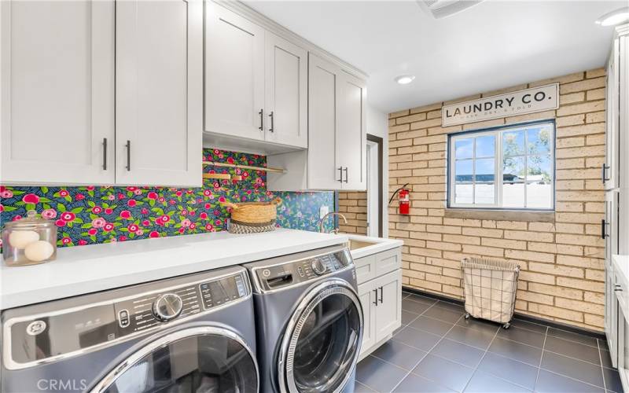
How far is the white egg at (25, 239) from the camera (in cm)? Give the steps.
Endpoints: (8, 239), (39, 239)
Actual size ~ 11.2 cm
Size in pixels = 39 - 8 = 31 px
Focal length ~ 290 px
Depth = focal length * actual size / size in pixels = 290 * 11.2 / 31 = 104.8 cm
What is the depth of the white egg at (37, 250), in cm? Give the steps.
Endpoints: (24, 251), (54, 251)
Actual size ~ 11.1 cm
Size in pixels = 54 - 24 = 30 px
Depth = focal length * actual size / size in pixels = 290 * 11.1 / 30 = 107.3 cm
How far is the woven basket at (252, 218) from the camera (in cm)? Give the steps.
Endpoints: (223, 204), (281, 199)
Actual size ~ 38.9 cm
Size in pixels = sqrt((281 - 223)**2 + (204 - 199)**2) = 58 px
Depth = focal length * actual size / size in pixels = 290 * 38.9 / 58 = 194.5 cm
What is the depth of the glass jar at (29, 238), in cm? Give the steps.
Endpoints: (30, 210), (30, 264)
Actual size ~ 20.0 cm
Size in pixels = 264 - 210 = 54 px
Depth = focal length * actual size / size in pixels = 290 * 20.0 / 54 = 107.4 cm
